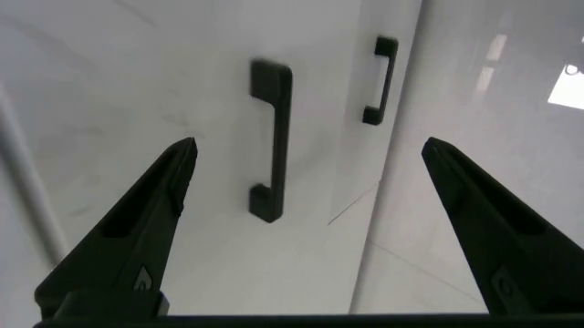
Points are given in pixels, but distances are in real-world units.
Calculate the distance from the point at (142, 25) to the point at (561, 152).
20.1 in
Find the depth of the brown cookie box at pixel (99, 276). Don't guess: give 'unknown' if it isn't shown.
unknown
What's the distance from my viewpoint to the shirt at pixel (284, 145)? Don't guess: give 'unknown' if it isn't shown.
unknown
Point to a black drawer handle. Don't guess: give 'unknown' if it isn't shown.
(281, 140)
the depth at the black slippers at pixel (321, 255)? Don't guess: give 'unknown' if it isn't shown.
unknown
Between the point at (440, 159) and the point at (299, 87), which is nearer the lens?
the point at (440, 159)
